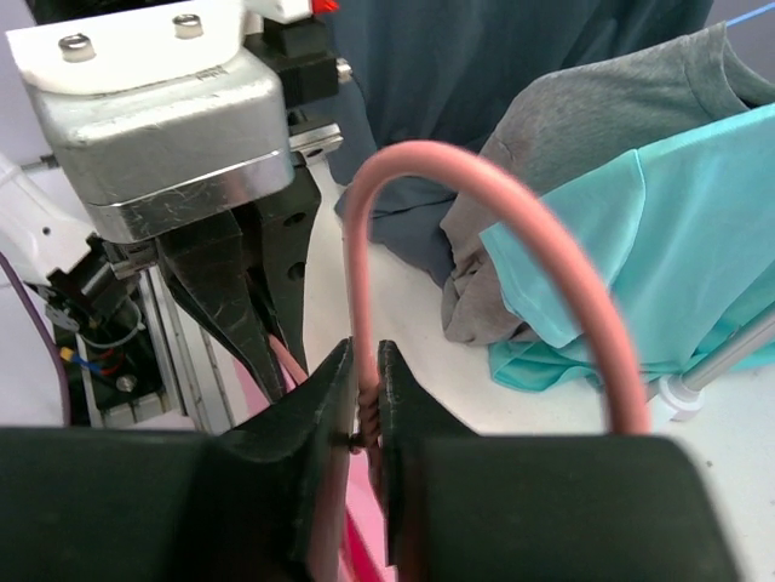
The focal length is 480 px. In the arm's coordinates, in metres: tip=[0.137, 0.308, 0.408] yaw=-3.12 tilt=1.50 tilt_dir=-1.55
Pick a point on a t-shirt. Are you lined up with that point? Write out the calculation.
T-shirt: pixel (587, 114)
Spot straight below the gripper: (340, 542)
Error right in the image ≈ 0.153 m
Error up in the image ≈ 0.230 m
Image right, in the arm's axes = (cos(yaw), sin(yaw)) = (cos(-3.12), sin(-3.12)) = (-1.000, -0.022)
Image up, in the arm's axes = (-sin(yaw), cos(yaw)) = (0.022, -1.000)
Move = error right × image right + error up × image up = 0.153 × (-1.000, -0.022) + 0.230 × (0.022, -1.000) = (-0.148, -0.233) m
Target = tip + move = (0.137, 0.308) + (-0.148, -0.233) = (-0.011, 0.075) m
Length of the move = √((-0.148)² + (-0.233)²) = 0.276 m
Lined up (within 0.02 m)? 0.276 ≥ 0.02, so no
